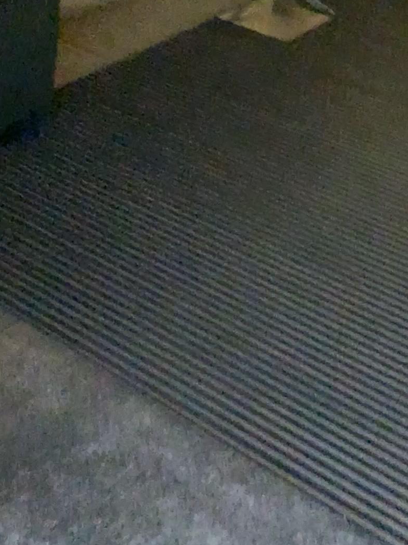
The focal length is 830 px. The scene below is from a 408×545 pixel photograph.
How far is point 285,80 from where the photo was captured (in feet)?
11.2

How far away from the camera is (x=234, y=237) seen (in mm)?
2515

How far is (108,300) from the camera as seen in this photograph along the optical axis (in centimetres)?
224

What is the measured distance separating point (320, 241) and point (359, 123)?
0.82m

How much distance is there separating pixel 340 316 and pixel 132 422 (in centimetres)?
67

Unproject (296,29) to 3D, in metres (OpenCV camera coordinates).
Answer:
(0.44, -1.14, 3.85)

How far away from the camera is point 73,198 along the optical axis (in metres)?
2.64

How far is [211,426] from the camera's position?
1.91 metres

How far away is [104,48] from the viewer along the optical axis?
356cm

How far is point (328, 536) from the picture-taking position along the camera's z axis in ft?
5.59

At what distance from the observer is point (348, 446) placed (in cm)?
190

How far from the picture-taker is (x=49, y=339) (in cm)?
210

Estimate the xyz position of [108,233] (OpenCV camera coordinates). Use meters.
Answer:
(-0.29, -0.12, 2.50)

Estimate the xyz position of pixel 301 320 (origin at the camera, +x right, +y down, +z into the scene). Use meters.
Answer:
(0.26, 0.13, 2.23)
